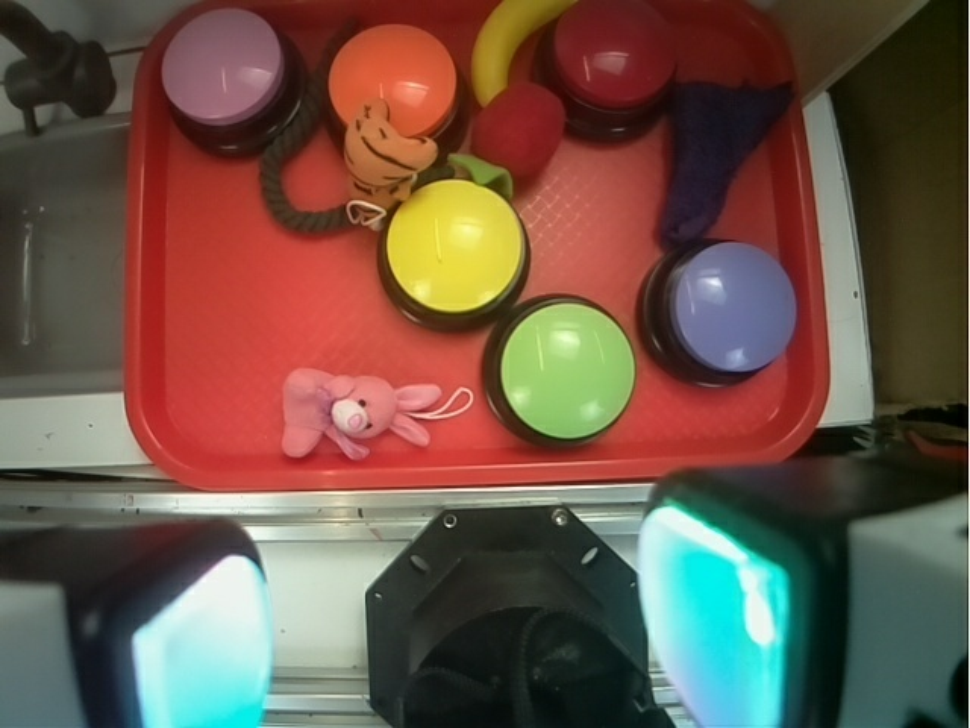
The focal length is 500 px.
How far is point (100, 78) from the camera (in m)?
0.282
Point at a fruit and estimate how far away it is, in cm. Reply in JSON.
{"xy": [522, 131], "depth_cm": 25.8}
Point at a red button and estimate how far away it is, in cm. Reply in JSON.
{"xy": [613, 56], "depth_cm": 26.9}
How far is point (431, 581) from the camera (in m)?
0.260
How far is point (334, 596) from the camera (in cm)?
28.0
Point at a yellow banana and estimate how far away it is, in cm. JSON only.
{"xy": [505, 46], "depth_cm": 28.0}
